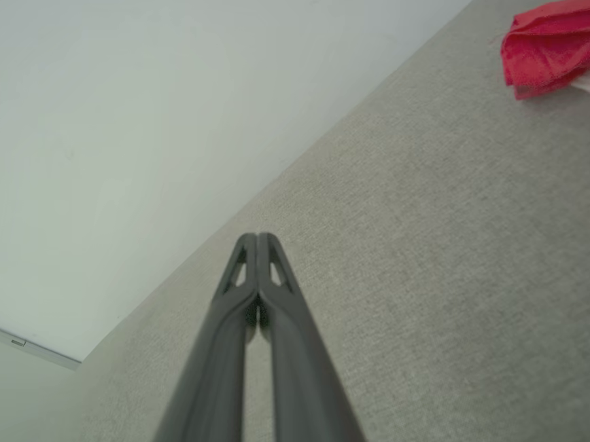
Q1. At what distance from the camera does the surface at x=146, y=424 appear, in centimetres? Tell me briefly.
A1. The depth is 30.2 cm.

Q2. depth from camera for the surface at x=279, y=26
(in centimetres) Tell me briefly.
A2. 52.7 cm, roughly.

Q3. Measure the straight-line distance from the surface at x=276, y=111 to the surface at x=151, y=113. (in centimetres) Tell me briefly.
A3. Somewhere around 22.6 cm.

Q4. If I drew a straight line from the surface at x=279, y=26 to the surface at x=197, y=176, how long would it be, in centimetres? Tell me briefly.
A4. I get 30.3 cm.

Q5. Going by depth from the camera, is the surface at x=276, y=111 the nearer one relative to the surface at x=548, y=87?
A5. No.

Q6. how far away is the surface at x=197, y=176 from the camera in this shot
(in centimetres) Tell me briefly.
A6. About 65.0 cm.

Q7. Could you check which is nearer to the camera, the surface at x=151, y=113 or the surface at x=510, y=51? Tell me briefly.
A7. Closer: the surface at x=510, y=51

